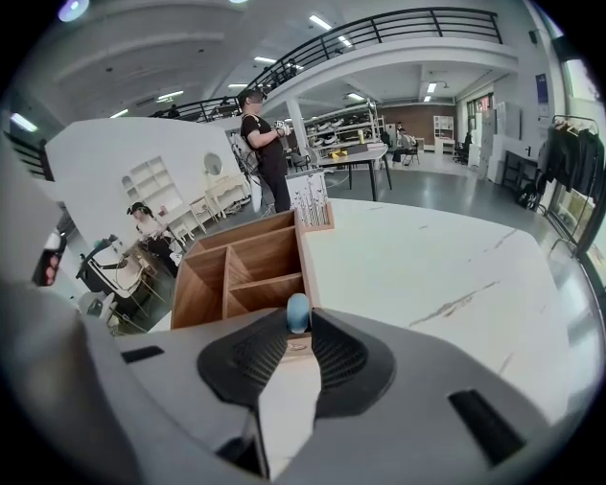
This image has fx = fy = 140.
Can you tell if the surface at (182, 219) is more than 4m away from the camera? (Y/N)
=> N
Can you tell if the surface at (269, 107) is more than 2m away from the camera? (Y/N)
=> Y
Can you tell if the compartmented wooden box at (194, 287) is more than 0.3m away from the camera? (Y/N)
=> N
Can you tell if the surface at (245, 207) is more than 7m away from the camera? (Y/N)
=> N
